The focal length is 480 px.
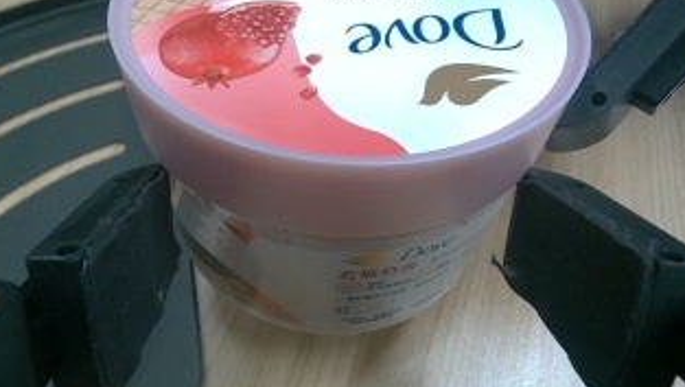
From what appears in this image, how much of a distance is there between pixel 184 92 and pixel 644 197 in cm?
18.0

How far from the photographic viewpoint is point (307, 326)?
0.349ft

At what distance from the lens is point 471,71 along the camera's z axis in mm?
78

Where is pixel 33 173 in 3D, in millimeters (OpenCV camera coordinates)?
(-124, -8, 179)

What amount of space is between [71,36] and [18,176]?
90 millimetres

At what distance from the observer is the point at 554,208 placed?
8.1 cm

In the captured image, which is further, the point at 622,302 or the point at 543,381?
the point at 543,381

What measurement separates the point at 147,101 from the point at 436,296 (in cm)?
7.4

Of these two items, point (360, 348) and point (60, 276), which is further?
point (360, 348)

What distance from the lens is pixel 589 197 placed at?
0.269ft

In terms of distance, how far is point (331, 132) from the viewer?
0.07 m

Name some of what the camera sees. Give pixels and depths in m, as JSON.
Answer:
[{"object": "jar", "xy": [349, 60], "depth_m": 0.078}]

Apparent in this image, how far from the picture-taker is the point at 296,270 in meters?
0.09

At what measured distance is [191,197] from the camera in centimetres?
8.4

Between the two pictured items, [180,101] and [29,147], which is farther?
[29,147]

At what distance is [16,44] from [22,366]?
0.771 ft

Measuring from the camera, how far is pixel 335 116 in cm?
7.0

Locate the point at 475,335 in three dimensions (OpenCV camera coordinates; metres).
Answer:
(0.041, 0.044, 0.153)
